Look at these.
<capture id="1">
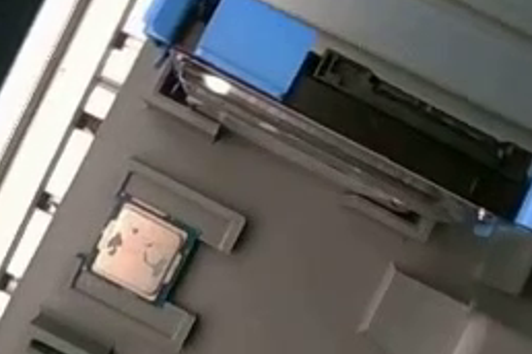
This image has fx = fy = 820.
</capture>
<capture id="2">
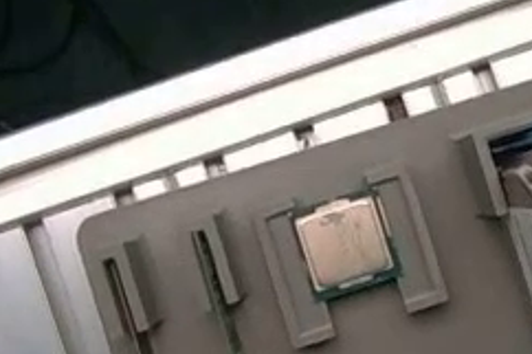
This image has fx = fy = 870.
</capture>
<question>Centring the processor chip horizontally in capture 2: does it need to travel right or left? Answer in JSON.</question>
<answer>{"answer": "left"}</answer>
